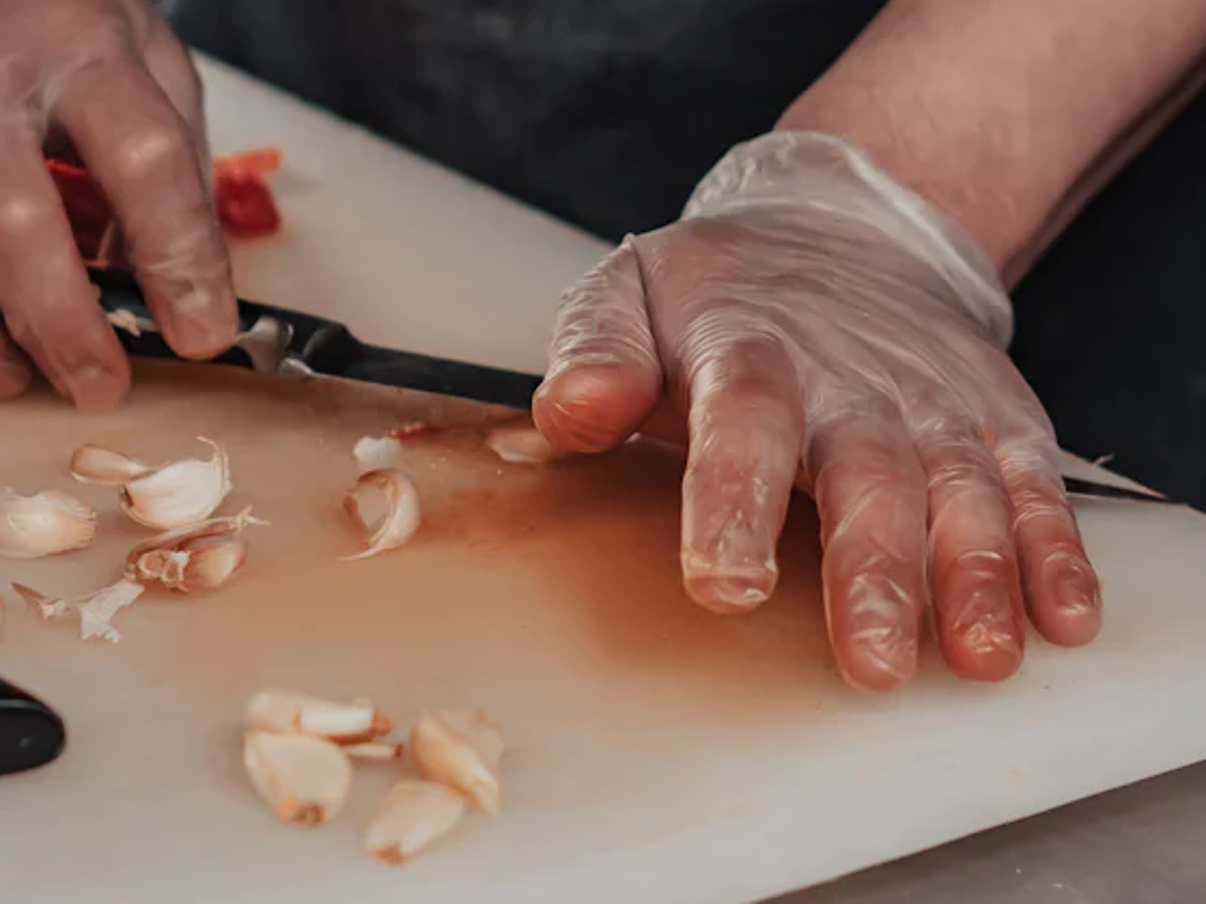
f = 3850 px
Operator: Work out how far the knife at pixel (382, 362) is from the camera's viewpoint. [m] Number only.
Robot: 0.982
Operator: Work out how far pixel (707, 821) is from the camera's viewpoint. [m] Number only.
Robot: 0.805
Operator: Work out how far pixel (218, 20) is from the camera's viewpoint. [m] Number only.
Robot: 1.311
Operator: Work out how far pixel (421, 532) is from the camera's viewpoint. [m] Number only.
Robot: 0.907
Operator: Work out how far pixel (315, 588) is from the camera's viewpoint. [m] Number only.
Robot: 0.884
